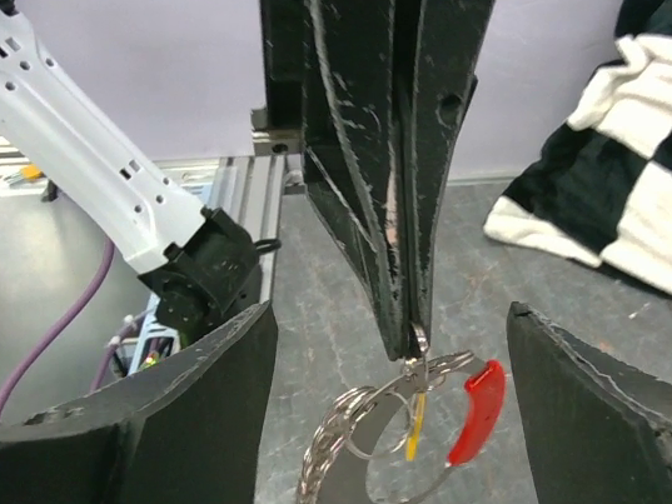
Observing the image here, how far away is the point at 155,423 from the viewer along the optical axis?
79mm

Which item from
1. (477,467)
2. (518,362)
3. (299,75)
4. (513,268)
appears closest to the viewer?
(518,362)

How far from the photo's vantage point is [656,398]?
0.08 metres

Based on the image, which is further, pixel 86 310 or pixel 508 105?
pixel 508 105

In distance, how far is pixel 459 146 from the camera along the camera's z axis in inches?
29.63

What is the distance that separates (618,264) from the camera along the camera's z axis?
1.797 ft

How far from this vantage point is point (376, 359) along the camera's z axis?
52.3 centimetres

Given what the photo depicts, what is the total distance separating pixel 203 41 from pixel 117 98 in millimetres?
143

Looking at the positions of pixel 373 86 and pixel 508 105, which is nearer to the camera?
pixel 373 86

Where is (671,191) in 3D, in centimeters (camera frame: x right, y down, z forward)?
(32.3, -5.8, 48.6)

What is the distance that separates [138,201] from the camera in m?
0.43

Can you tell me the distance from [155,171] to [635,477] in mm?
427

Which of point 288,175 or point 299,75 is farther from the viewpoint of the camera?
point 288,175

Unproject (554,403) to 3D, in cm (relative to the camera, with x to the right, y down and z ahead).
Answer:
(4.3, 3.0, 10.3)

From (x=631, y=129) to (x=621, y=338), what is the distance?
213 mm

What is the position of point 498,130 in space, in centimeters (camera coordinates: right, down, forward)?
(22.7, -16.9, 73.2)

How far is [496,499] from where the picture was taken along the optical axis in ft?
1.38

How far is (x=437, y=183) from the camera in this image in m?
0.16

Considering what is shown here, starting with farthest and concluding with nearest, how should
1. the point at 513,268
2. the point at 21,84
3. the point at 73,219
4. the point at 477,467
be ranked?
the point at 73,219 > the point at 513,268 > the point at 477,467 > the point at 21,84

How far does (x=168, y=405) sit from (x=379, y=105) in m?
0.10

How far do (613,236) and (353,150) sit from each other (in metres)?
0.50

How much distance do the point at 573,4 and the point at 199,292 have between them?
53.4 centimetres

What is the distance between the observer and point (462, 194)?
0.68 m
